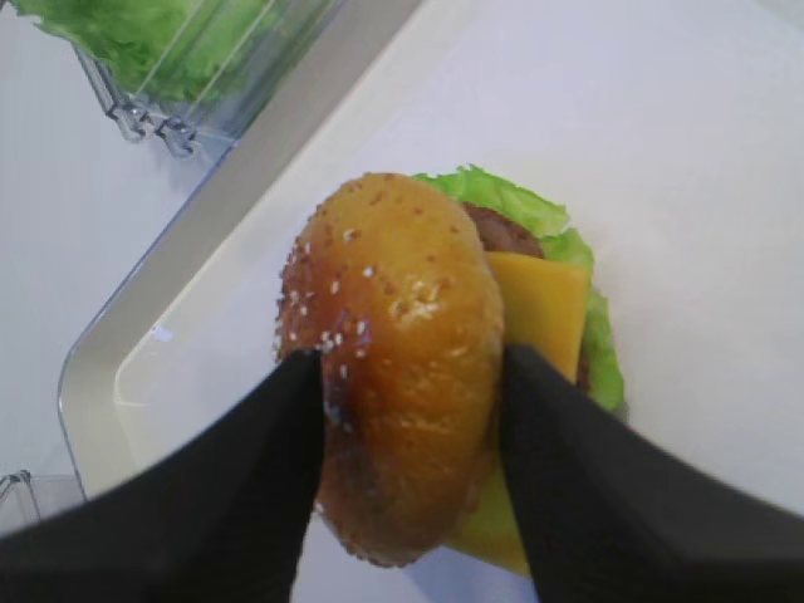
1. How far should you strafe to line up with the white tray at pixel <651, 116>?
8.0 cm to the right, roughly.
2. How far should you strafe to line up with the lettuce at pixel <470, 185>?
2.2 cm to the right, roughly.
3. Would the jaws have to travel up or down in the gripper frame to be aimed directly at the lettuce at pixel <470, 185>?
It's up in the gripper's frame.
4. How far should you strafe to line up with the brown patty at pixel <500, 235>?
2.7 cm to the right, roughly.
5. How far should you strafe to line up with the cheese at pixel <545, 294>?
3.5 cm to the right, roughly.
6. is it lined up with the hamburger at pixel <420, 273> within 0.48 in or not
Nope
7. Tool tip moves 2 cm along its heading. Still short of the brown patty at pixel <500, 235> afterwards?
Yep
